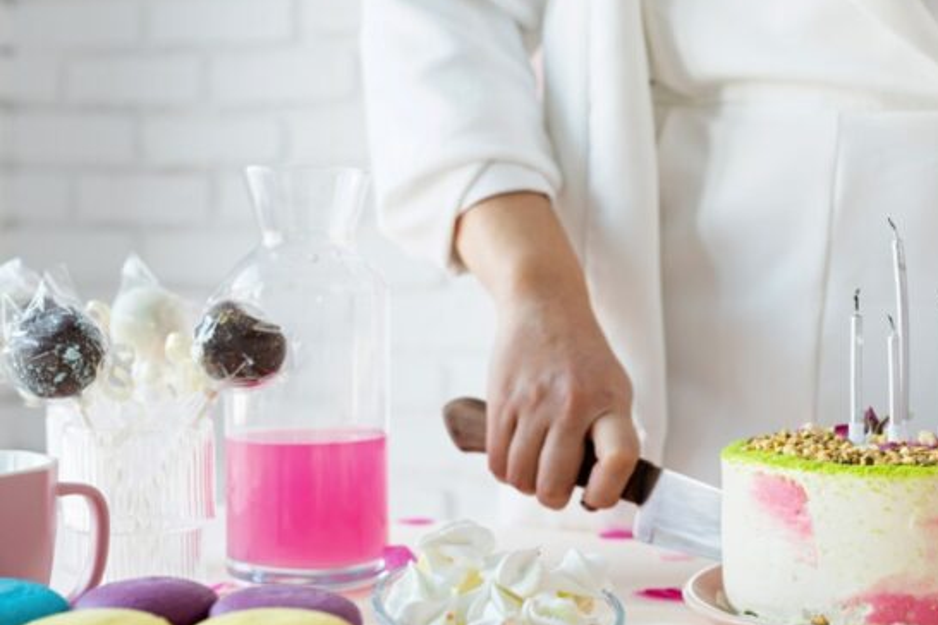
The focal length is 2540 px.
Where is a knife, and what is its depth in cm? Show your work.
Pixel: (648, 488)
Edge pixels: (442, 409), (720, 533)
Span in pixels = sqrt((720 - 442)^2 + (533 - 409)^2) = 304 px
Real span ≈ 16.6 cm
Distance = focal length * real span / span in pixels = 2540 * 16.6 / 304 = 138.7 cm
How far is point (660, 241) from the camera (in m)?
1.68
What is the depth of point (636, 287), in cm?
162.6
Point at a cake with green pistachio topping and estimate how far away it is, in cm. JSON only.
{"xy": [921, 536], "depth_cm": 118.0}
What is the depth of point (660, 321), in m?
1.63
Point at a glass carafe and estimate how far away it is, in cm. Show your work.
Pixel: (311, 390)
Edge pixels: (308, 582), (311, 170)
Span in pixels = sqrt((311 - 308)^2 + (582 - 170)^2) = 412 px
Real span ≈ 22.5 cm
Distance = focal length * real span / span in pixels = 2540 * 22.5 / 412 = 138.7 cm
